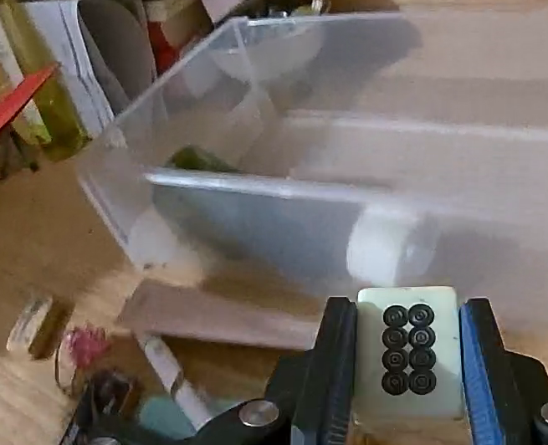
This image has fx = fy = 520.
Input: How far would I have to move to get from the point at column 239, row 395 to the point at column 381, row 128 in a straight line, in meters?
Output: 0.195 meters
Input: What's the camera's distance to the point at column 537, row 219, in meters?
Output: 0.146 meters
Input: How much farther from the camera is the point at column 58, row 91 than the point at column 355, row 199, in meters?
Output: 0.246 meters
